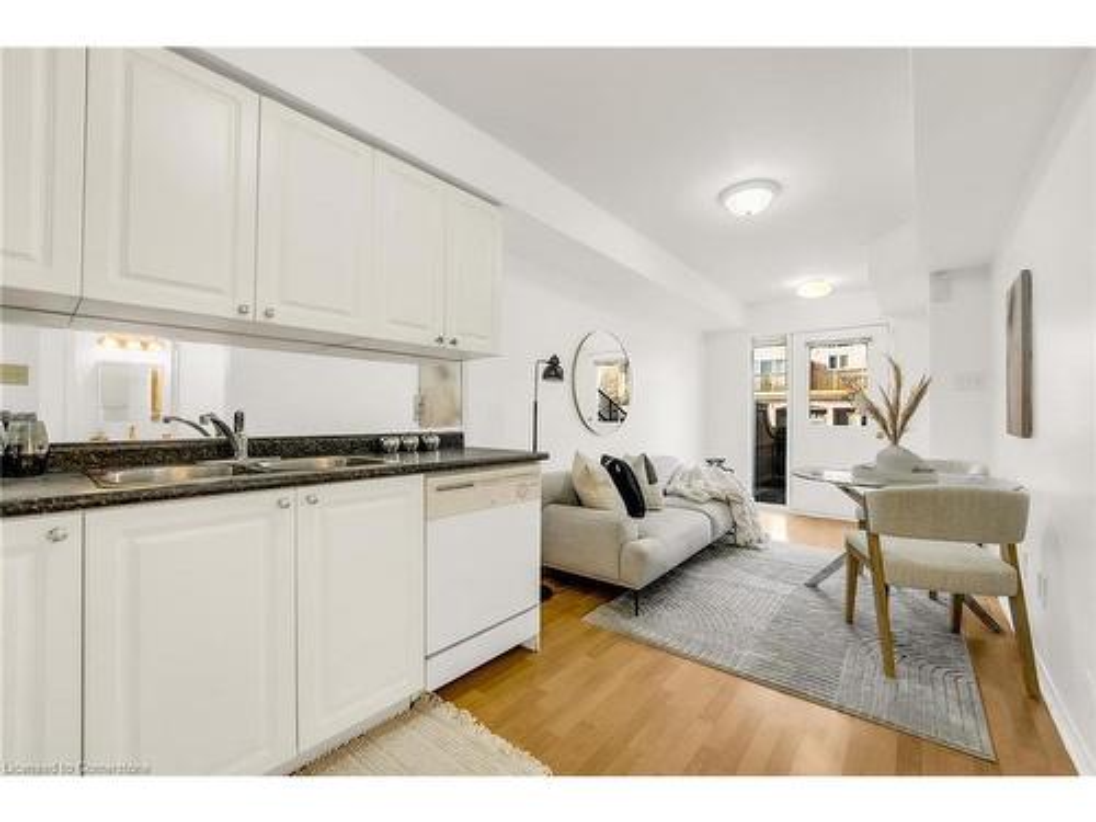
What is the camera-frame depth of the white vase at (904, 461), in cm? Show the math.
Opposite edges: (874, 460), (923, 460)
Actual span across the view ≈ 27.1 cm
Span in the image = 923 − 874 = 49 px
Focal length ≈ 460 px
Depth = focal length × actual span / span in the image = 460 × 27.1 / 49 = 254.4 cm
